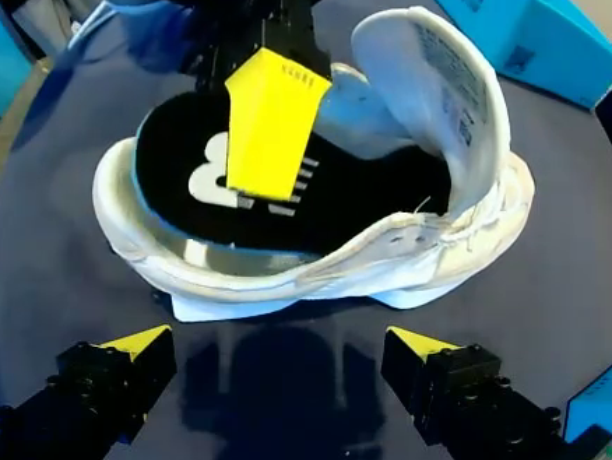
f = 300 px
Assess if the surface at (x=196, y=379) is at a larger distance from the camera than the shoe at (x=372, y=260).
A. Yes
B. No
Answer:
A. Yes
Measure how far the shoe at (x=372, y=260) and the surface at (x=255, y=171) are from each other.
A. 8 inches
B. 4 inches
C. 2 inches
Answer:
C. 2 inches
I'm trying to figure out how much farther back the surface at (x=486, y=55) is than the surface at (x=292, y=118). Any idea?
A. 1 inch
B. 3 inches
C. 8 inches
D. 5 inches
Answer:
C. 8 inches
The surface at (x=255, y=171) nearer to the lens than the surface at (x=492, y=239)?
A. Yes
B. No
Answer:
A. Yes
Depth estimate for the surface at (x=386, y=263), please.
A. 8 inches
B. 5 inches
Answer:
B. 5 inches
